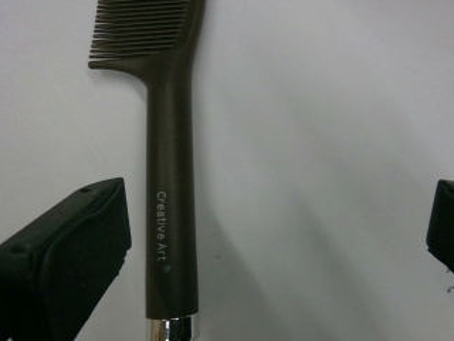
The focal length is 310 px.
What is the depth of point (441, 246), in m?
0.087
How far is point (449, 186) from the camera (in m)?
0.084
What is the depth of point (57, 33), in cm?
14.5
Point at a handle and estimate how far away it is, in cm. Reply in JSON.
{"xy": [172, 280], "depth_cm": 10.6}
